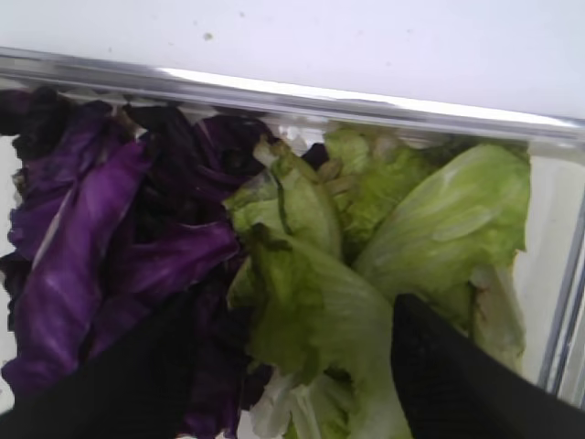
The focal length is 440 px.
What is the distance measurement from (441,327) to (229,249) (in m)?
0.083

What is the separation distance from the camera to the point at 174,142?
0.156 m

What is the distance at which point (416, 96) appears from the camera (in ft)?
0.529

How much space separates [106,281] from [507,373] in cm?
12.2

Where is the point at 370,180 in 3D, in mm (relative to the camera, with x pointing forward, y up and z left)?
(146, 8, -25)

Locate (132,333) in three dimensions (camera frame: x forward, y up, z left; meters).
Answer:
(0.094, -0.027, 0.034)

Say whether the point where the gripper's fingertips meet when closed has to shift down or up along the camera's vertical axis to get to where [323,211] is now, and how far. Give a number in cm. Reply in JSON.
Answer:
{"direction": "up", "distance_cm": 3.1}

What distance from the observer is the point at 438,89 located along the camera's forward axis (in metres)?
0.160

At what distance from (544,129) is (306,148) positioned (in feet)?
0.244

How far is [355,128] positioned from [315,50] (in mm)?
34

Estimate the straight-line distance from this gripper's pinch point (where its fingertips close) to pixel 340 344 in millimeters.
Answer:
21

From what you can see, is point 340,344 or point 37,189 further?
point 37,189

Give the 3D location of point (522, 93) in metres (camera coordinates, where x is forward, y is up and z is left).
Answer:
(0.157, 0.039, -0.079)

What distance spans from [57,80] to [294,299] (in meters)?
0.109

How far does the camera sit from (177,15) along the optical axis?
0.547 ft

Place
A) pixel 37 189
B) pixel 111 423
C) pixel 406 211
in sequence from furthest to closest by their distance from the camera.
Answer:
pixel 37 189 > pixel 406 211 > pixel 111 423

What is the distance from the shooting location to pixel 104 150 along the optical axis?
152mm

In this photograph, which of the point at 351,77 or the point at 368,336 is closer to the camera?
the point at 368,336

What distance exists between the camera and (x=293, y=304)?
119 millimetres

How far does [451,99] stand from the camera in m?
0.159

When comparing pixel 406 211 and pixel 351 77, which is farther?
pixel 351 77

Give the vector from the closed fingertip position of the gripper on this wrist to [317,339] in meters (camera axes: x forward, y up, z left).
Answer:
(0.008, -0.005, -0.007)

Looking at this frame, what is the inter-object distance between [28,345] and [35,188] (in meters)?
0.052

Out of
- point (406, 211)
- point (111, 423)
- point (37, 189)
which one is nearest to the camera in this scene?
point (111, 423)

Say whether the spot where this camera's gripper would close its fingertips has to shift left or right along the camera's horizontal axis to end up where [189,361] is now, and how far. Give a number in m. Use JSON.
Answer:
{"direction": "left", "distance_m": 0.026}

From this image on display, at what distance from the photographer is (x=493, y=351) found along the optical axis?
137mm

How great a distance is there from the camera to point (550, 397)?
0.072 meters
